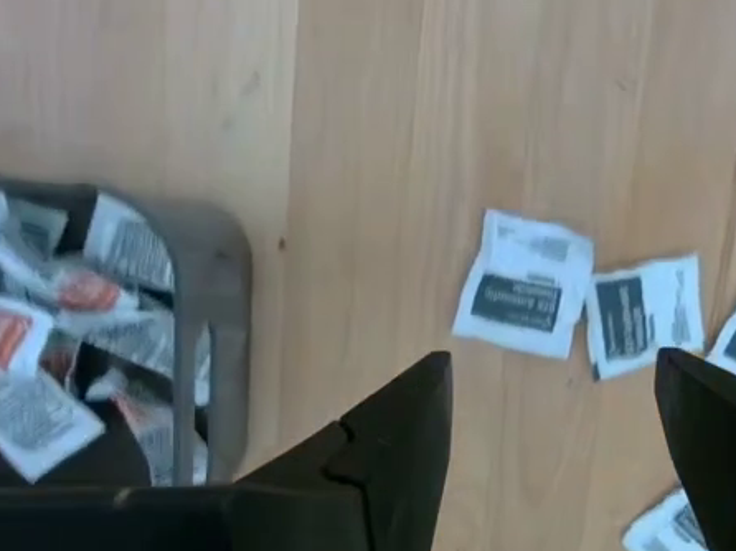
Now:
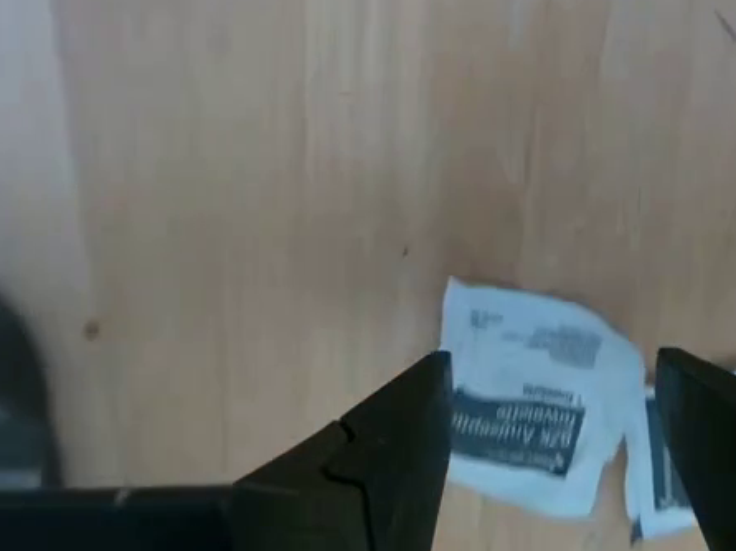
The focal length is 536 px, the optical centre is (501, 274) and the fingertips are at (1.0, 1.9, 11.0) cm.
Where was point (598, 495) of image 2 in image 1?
[572, 347]
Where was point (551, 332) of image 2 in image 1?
[541, 239]
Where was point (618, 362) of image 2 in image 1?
[578, 257]
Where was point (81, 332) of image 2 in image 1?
[276, 245]
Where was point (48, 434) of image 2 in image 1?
[249, 310]
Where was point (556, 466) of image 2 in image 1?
[547, 325]
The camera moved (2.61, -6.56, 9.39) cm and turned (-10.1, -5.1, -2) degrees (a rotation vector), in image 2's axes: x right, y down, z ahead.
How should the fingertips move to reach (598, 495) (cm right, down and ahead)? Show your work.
In image 1: (572, 347)
Lens distortion: small
Corrected for the turn = (572, 347) rotated by (10.1, 5.1, 2) degrees = (620, 256)
Disparity in y = 256 − 495 = -239 px
Pixels from centre = 256 − 274 = -18 px
Depth = (focal length × move down − pixels from centre × move ahead) ÷ disparity = (536 × (-6.56) − (-18) × 9.39) ÷ (-239) = (-3516.16 − (-169.02)) ÷ (-239) = -3347.14 ÷ (-239) = 14.0 cm
Right of the camera = (x − centre x) × depth ÷ focal length = (598 − 501) × 14.0 ÷ 536 = 2.5 cm
Down from the camera = (y − centre y) × depth ÷ focal length = (495 − 274) × 14.0 ÷ 536 = 5.8 cm
From the fingertips = (right, down, depth) − fingertips = (2.5, 5.8, 14.0) − (1.0, 1.9, 11.0) = (1.5, 3.9, 3.0) cm
Would closing now pinch that exact spot? no
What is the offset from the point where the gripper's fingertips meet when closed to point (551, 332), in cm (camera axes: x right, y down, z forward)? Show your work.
In image 1: (541, 239)
Lens distortion: small
Corrected for the turn = (541, 239) rotated by (10.1, 5.1, 2) degrees = (594, 143)
Disparity in y = 143 − 332 = -189 px
Pixels from centre = 143 − 274 = -131 px
Depth = (focal length × move down − pixels from centre × move ahead) ÷ disparity = (536 × (-6.56) − (-131) × 9.39) ÷ (-189) = (-3516.16 − (-1230.09)) ÷ (-189) = -2286.07 ÷ (-189) = 12.1 cm
Right of the camera = (x − centre x) × depth ÷ focal length = (551 − 501) × 12.1 ÷ 536 = 1.1 cm
Down from the camera = (y − centre y) × depth ÷ focal length = (332 − 274) × 12.1 ÷ 536 = 1.3 cm
From the fingertips = (right, down, depth) − fingertips = (1.1, 1.3, 12.1) − (1.0, 1.9, 11.0) = (0.1, -0.6, 1.1) cm
Would closing now pinch that exact spot? maybe
